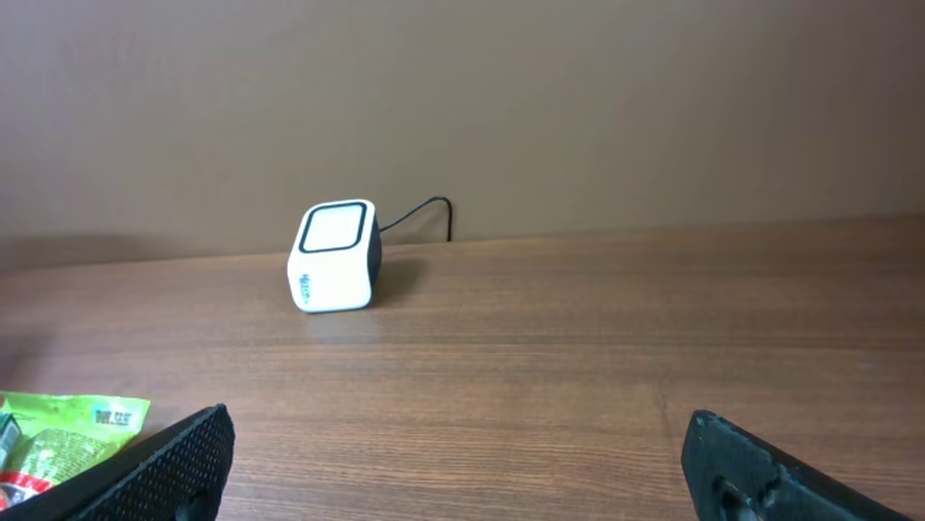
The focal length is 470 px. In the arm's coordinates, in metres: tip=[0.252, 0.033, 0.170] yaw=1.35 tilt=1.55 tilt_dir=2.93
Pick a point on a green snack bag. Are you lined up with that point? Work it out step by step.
Green snack bag: at (78, 427)
Going straight down, the gripper lands: below the image
Error right in the image ≈ -0.323 m
Error up in the image ≈ 0.195 m
Image right, in the arm's axes = (cos(yaw), sin(yaw)) = (cos(1.35), sin(1.35)) = (0.219, 0.976)
Image up, in the arm's axes = (-sin(yaw), cos(yaw)) = (-0.976, 0.219)
Move = error right * image right + error up * image up = -0.323 * (0.219, 0.976) + 0.195 * (-0.976, 0.219) = (-0.261, -0.273) m
Target = tip + move = (0.252, 0.033) + (-0.261, -0.273) = (-0.009, -0.240) m
Length of the move = sqrt((-0.261)^2 + (-0.273)^2) = 0.378 m
Lined up (within 0.02 m)? 0.378 >= 0.02, so no
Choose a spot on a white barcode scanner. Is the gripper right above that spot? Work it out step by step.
White barcode scanner: at (336, 258)
Going straight down, the gripper lands: below the image
Error right in the image ≈ -0.151 m
Error up in the image ≈ 0.374 m
Image right, in the arm's axes = (cos(yaw), sin(yaw)) = (cos(1.35), sin(1.35)) = (0.219, 0.976)
Image up, in the arm's axes = (-sin(yaw), cos(yaw)) = (-0.976, 0.219)
Move = error right * image right + error up * image up = -0.151 * (0.219, 0.976) + 0.374 * (-0.976, 0.219) = (-0.398, -0.065) m
Target = tip + move = (0.252, 0.033) + (-0.398, -0.065) = (-0.146, -0.032) m
Length of the move = sqrt((-0.398)^2 + (-0.065)^2) = 0.403 m
Lined up (within 0.02 m)? 0.403 >= 0.02, so no
